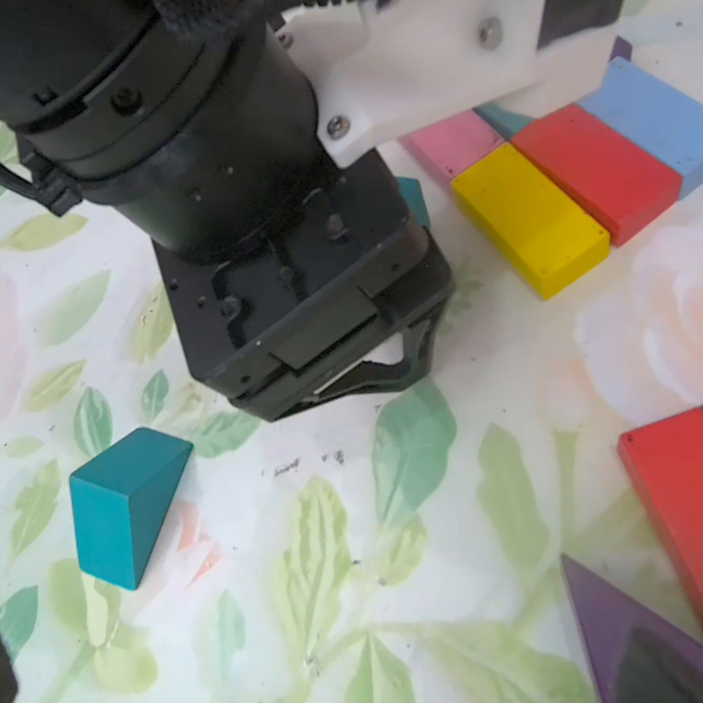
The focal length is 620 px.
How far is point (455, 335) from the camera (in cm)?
24.0
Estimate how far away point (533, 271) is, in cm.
22.9
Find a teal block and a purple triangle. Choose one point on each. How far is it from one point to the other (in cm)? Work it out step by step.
Teal block: at (120, 490), depth ≈ 22.9 cm
Purple triangle: at (607, 613), depth ≈ 16.1 cm
Difference in the image plane ≈ 14.8 cm
Depth difference = 22.9 - 16.1 = 6.8 cm
Distance = sqrt(difference in the image plane^2 + depth difference^2) = sqrt(14.8^2 + 6.8^2) = 16.3 cm
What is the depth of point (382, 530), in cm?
21.8
